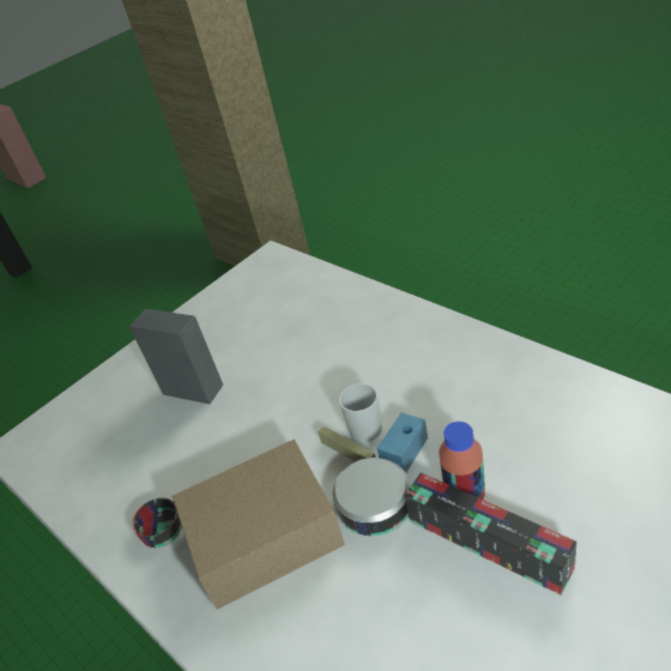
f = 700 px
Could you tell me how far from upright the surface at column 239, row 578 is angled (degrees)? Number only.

0

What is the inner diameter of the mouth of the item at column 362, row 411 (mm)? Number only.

43

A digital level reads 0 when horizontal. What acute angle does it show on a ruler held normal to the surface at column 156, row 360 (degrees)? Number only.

0

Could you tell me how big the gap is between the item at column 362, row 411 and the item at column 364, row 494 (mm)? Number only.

49

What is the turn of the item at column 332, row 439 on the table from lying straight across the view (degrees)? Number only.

40

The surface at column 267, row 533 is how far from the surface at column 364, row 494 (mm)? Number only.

115

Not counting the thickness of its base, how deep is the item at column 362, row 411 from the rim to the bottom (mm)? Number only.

54

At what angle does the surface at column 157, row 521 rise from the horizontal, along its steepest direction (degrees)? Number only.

0

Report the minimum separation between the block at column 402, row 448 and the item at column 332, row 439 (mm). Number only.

5

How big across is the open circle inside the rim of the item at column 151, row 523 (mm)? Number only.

49

